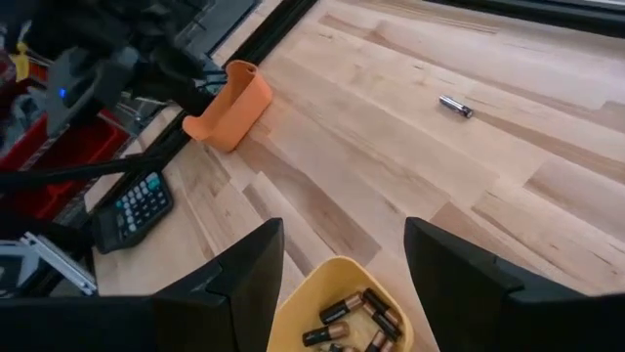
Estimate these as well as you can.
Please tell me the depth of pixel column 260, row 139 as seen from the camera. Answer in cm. 52.9 cm
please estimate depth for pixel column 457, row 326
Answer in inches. 2.9 in
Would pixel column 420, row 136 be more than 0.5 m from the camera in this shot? no
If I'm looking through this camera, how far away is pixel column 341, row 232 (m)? 0.378 m
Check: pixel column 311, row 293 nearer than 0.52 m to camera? yes
